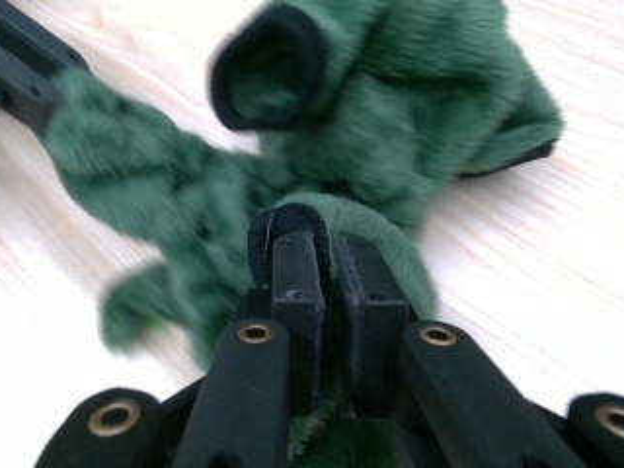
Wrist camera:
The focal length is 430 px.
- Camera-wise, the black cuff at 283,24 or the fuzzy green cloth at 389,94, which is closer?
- The black cuff
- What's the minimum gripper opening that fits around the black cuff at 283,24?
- 29 mm
